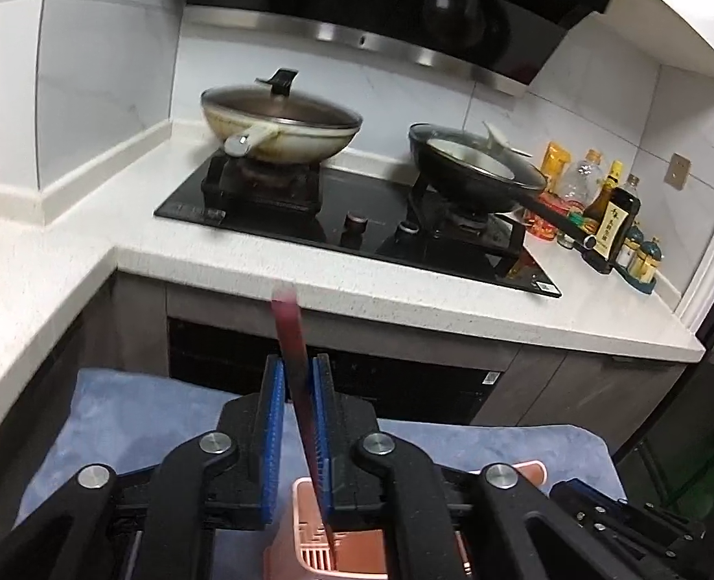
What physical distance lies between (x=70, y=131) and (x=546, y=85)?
1163 millimetres

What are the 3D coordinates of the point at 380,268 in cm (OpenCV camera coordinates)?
(3.7, -3.3, 63.0)

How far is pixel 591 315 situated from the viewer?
702mm

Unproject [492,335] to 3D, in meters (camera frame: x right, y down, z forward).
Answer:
(0.221, 0.075, 0.619)

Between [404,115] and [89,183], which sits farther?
[404,115]

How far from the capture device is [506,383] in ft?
2.343

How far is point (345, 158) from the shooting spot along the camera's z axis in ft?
3.335

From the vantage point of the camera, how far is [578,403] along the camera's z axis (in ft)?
2.562

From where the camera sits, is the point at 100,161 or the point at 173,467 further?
the point at 100,161

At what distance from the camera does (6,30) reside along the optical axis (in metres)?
0.295

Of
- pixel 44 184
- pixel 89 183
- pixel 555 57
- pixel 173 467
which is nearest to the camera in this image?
pixel 173 467

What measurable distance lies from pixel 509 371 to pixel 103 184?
2.757 feet

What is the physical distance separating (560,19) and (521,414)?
2.858 feet

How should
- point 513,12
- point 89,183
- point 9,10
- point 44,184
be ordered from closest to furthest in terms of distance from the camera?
point 9,10
point 44,184
point 89,183
point 513,12

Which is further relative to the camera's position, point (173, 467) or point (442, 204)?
point (442, 204)

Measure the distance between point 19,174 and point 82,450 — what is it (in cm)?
43.1

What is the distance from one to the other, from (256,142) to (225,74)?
60.1 cm

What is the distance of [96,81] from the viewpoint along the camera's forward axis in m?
0.512

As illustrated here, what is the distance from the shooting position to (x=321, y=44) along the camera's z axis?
86.2 centimetres

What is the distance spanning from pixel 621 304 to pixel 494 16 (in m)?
0.720

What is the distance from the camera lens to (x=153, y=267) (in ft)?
1.682

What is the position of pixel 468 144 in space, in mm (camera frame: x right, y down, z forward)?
(261, -323, 841)

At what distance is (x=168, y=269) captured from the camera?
516mm
